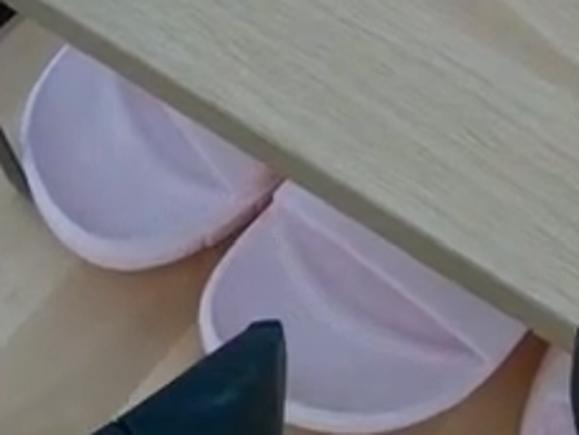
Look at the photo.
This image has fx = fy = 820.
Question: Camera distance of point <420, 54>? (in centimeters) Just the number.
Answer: 16.3

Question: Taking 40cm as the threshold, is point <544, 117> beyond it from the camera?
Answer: nope

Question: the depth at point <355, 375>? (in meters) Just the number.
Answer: 0.273

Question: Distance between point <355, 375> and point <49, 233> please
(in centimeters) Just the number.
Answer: 13.0

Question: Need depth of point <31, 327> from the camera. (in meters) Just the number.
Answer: 0.301

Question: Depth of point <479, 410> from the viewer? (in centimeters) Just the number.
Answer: 29.8

